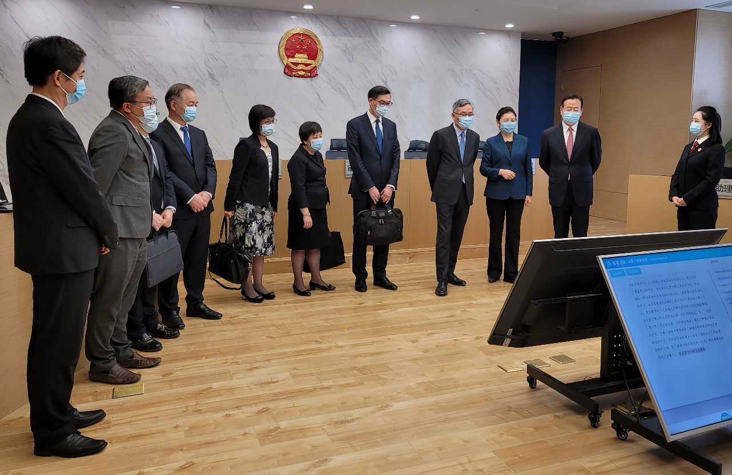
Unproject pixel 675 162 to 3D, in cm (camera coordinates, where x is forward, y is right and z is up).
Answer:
(890, 475, 114)

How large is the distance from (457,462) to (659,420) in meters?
0.77

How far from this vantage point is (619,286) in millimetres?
2148

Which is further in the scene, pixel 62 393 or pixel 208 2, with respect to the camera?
pixel 208 2

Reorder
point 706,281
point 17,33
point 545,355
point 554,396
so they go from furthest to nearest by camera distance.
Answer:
point 17,33, point 545,355, point 554,396, point 706,281

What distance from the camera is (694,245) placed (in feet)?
8.64

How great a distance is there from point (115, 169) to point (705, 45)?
8.86 m

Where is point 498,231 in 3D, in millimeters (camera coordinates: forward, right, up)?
(5652, 1292, 58)

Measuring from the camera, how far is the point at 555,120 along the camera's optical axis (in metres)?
11.5

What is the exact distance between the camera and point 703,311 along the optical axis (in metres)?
2.23

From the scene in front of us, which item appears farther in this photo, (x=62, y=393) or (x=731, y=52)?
(x=731, y=52)

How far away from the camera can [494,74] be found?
10.2 metres

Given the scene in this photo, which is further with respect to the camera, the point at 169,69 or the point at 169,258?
the point at 169,69

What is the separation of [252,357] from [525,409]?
164 cm

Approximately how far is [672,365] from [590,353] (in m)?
1.54

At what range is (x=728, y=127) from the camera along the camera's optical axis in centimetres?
883

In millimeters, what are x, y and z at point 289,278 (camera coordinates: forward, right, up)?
(5801, -767, -408)

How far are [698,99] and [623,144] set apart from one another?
4.85 ft

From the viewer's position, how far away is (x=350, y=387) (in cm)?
309

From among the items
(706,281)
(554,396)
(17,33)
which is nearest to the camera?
(706,281)

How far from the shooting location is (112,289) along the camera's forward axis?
300cm

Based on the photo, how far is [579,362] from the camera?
3.46 metres

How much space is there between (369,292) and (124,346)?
238 cm
